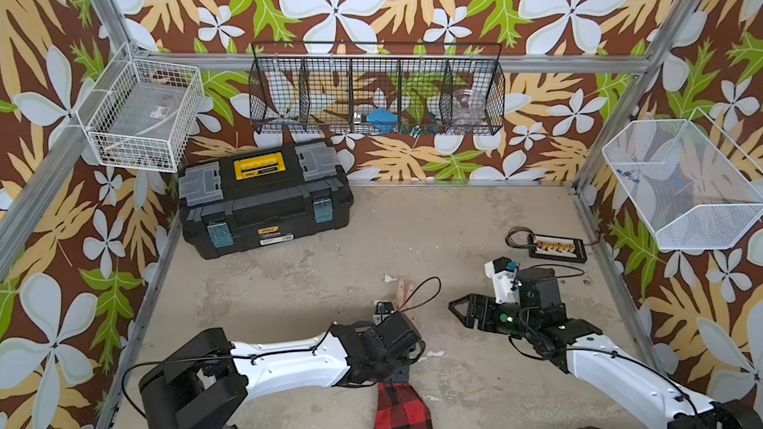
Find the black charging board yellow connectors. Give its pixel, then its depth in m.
(547, 247), 1.066 m
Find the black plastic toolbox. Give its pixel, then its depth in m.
(264, 197), 0.970 m
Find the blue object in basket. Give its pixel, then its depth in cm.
(384, 121), 95.4 cm
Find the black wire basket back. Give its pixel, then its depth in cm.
(333, 86), 99.9 cm
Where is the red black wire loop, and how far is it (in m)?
(531, 243), 1.082 m
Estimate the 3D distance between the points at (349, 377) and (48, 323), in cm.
53.1
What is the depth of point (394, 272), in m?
1.04
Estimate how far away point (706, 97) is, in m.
0.81
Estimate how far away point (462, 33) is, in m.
0.92
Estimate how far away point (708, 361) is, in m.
0.80
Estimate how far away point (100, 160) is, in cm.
80.5
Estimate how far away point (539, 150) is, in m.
1.17
